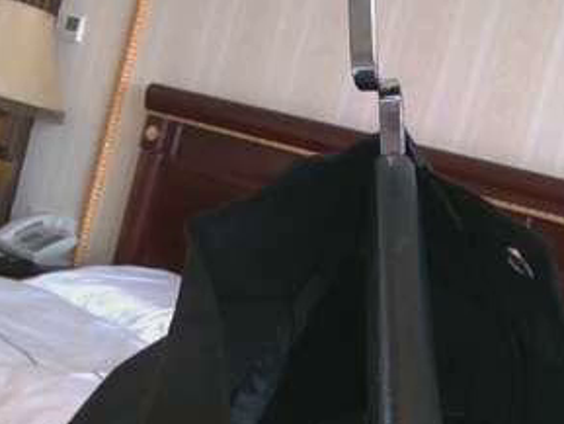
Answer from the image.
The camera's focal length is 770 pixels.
I'd like the distance from the camera to the surface at (201, 174).
a) 2.27 metres
b) 17.17 metres
c) 4.46 metres
d) 8.75 metres
-> a
I'd like the distance from the camera to the surface at (129, 319).
a) 1.82 metres
b) 0.98 metres
c) 0.52 metres
-> a
I'd like the distance from the camera to the surface at (215, 32).
a) 2.37 metres
b) 12.77 metres
c) 7.29 metres
d) 4.16 metres
-> a
I'd like the distance from the camera to the surface at (127, 55).
a) 1.51 metres
b) 2.55 metres
-> b
I'd like the distance from the camera to the surface at (16, 32).
a) 1.23 metres
b) 2.44 metres
-> b
I'd like the distance from the camera to the surface at (235, 159).
a) 2.21 metres
b) 1.42 metres
c) 3.44 metres
-> a
What is the distance between the camera and the surface at (67, 319)?
a) 0.84 metres
b) 1.57 metres
-> b
what's the real distance the surface at (129, 319) to the surface at (235, 159)
a) 0.29 metres
b) 0.14 metres
c) 0.60 metres
-> c
